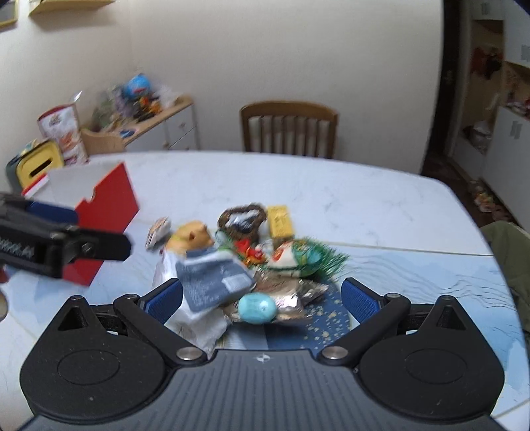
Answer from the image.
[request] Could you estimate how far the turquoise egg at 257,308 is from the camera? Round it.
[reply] Roughly 9 inches.
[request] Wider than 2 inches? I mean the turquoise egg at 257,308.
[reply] no
